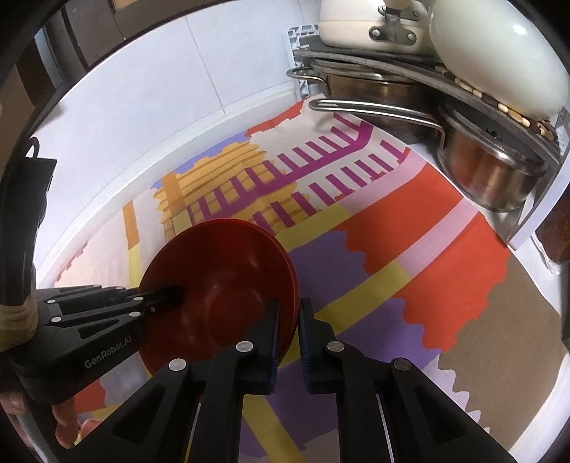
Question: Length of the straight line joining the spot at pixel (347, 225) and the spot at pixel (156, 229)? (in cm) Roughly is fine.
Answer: 25 centimetres

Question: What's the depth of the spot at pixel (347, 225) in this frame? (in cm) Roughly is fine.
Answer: 21 centimetres

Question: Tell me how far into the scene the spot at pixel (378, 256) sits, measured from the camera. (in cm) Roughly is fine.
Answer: 19 centimetres

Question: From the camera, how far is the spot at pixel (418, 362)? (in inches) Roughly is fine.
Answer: 5 inches

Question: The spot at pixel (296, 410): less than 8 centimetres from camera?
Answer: Nope

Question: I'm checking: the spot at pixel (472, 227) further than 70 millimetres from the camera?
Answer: Yep

